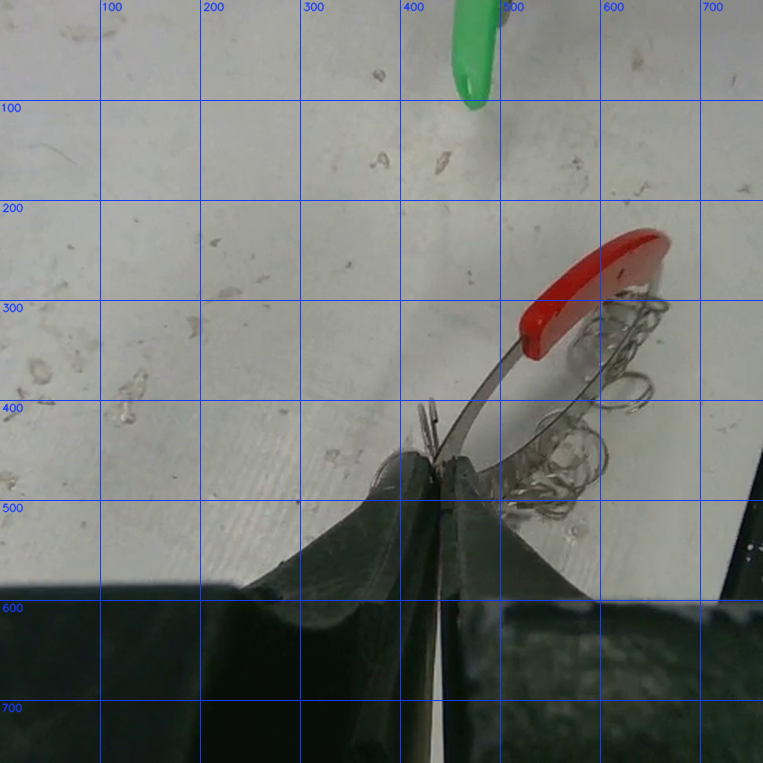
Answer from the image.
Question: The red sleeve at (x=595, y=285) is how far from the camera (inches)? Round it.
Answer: 7 in.

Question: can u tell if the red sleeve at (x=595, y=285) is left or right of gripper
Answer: Right.

